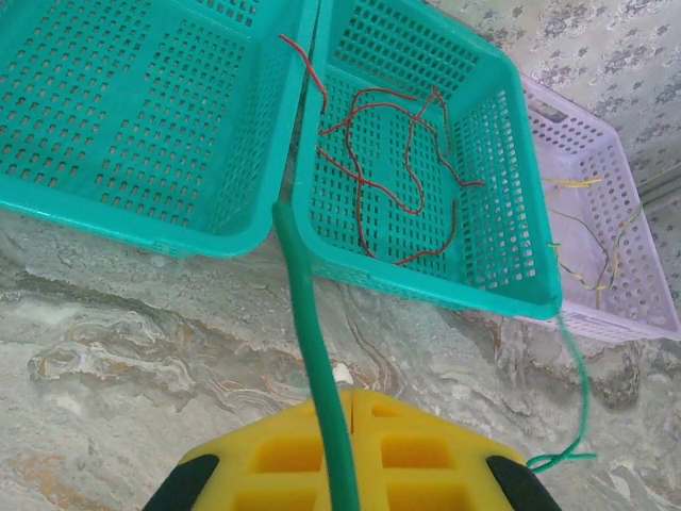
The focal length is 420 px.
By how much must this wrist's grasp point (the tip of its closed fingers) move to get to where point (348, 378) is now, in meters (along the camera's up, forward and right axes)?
(-0.072, 0.274, 0.001)

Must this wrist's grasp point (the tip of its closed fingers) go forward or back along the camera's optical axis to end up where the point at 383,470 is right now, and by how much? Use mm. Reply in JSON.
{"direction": "back", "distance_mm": 33}

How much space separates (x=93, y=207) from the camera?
221 mm

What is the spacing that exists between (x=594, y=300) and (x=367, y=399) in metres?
0.597

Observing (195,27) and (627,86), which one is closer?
(195,27)

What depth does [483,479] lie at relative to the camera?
57 millimetres

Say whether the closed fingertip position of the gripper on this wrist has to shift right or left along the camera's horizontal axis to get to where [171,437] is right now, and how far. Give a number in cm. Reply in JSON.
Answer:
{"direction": "left", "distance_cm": 12.2}

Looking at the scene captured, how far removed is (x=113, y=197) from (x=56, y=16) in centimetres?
18.7

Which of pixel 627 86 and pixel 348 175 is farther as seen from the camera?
pixel 627 86

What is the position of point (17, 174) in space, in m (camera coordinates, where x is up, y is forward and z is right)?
(0.061, 0.305, -0.242)

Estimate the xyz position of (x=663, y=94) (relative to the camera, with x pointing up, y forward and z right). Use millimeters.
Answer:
(233, 594, 457)

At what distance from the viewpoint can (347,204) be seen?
436 mm

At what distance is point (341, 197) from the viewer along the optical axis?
436mm

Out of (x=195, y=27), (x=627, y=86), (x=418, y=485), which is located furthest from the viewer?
(x=627, y=86)

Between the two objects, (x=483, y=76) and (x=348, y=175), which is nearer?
(x=348, y=175)

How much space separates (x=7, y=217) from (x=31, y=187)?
117 millimetres

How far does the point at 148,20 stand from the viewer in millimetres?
413

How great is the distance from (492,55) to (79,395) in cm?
53.9

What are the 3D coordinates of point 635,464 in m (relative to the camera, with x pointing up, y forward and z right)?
(-0.247, 0.489, 0.344)

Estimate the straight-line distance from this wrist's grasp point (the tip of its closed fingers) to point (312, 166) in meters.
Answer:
0.235

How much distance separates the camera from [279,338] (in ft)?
1.155

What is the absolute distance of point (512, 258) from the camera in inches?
16.65

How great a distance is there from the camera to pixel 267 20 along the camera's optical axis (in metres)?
0.445

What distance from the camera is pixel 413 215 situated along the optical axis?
0.475m

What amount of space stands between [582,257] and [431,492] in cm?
63.7

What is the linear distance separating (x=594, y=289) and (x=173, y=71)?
0.548 m

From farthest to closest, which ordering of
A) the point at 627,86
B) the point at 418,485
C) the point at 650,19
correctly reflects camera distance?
1. the point at 627,86
2. the point at 650,19
3. the point at 418,485
